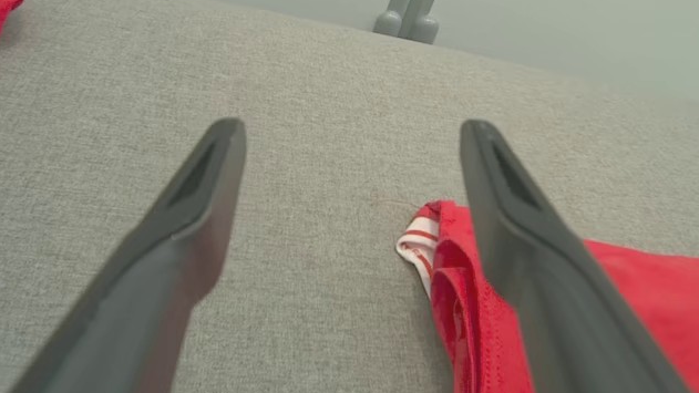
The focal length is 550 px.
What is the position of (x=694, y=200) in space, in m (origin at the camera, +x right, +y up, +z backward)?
(0.248, -0.003, -0.399)

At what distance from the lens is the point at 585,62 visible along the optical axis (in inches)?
31.38

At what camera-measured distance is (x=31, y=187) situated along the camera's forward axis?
23.9cm

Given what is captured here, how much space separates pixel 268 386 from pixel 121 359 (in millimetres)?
160

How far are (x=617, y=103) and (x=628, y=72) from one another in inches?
16.27

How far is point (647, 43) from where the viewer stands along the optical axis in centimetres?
78.9

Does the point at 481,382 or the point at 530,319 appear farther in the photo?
the point at 481,382

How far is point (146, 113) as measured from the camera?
290 millimetres

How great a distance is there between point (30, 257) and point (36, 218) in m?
0.019

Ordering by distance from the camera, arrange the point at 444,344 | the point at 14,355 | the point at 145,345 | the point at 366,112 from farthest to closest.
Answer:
the point at 366,112 → the point at 444,344 → the point at 14,355 → the point at 145,345

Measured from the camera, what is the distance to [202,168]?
95 mm

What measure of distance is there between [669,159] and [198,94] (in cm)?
36.2

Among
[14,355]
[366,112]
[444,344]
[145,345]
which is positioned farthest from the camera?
[366,112]

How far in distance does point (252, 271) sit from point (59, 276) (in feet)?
0.255

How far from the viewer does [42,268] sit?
0.219 m

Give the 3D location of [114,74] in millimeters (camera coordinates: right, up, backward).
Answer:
(-137, 70, -305)

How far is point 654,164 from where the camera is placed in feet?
1.374

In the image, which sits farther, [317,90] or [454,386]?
[317,90]

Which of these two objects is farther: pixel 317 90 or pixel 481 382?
pixel 317 90

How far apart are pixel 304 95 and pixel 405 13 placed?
39.4 cm

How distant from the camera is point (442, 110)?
381 millimetres

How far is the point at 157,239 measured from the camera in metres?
0.081

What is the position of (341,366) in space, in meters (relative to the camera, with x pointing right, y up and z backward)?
(-0.003, -0.068, -0.233)
